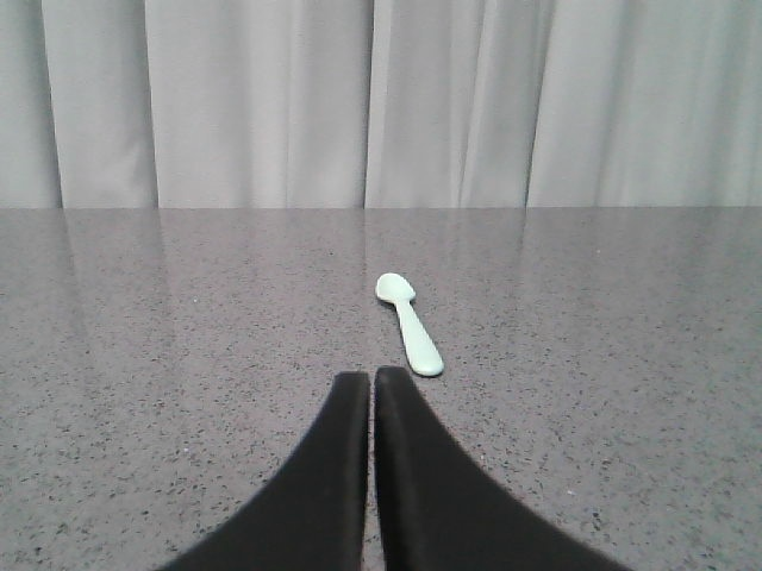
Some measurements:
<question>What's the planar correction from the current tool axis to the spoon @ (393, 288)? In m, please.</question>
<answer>right by 0.028 meters and down by 0.132 meters</answer>
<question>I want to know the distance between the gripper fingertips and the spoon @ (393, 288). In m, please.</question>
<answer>0.377 meters</answer>
